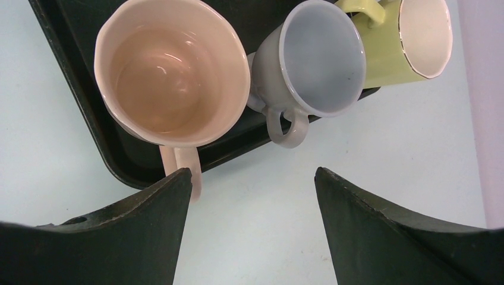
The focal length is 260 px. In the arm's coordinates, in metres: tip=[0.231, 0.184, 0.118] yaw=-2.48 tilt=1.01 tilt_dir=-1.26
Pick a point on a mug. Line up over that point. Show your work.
Mug: at (172, 73)
Going straight down, the gripper lands at: (208, 166)
Offset right in the picture ≈ -0.029 m
Offset up in the picture ≈ 0.082 m
Picture right, in the arm's axes = (cos(yaw), sin(yaw)) = (cos(-2.48), sin(-2.48)) = (-0.789, -0.614)
Picture up, in the arm's axes = (-sin(yaw), cos(yaw)) = (0.614, -0.789)
Move = offset right · picture right + offset up · picture up = -0.029 · (-0.789, -0.614) + 0.082 · (0.614, -0.789) = (0.073, -0.047) m
New position = tip + move = (0.231, 0.184) + (0.073, -0.047) = (0.304, 0.137) m
Length of the move = √(0.073² + (-0.047)²) = 0.087 m
Lined up to begin with (within 0.02 m)? 0.087 ≥ 0.02, so no
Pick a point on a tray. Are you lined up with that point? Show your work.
Tray: at (72, 19)
Going straight down, the gripper lands at: (208, 166)
Offset right in the picture ≈ -0.103 m
Offset up in the picture ≈ 0.113 m
Picture right, in the arm's axes = (cos(yaw), sin(yaw)) = (cos(-2.48), sin(-2.48)) = (-0.789, -0.614)
Picture up, in the arm's axes = (-sin(yaw), cos(yaw)) = (0.614, -0.789)
Move = offset right · picture right + offset up · picture up = -0.103 · (-0.789, -0.614) + 0.113 · (0.614, -0.789) = (0.151, -0.026) m
New position = tip + move = (0.231, 0.184) + (0.151, -0.026) = (0.382, 0.158) m
Length of the move = √(0.151² + (-0.026)²) = 0.153 m
Lined up (within 0.02 m)? 0.153 ≥ 0.02, so no
